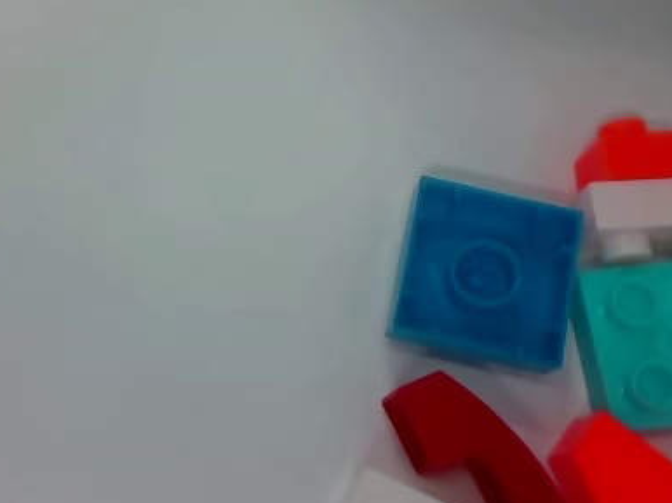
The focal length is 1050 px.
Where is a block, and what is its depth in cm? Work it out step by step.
Pixel: (488, 268)
Edge pixels: (401, 260), (571, 288)
Size in the image = √((571 − 401)² + (288 − 260)²) = 172 px
Real size ≈ 3.2 cm
Distance = focal length × real size ÷ size in the image = 1050 × 3.2 ÷ 172 = 19.5 cm
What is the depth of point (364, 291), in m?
0.215
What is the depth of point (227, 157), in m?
0.224
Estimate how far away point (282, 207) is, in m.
0.221
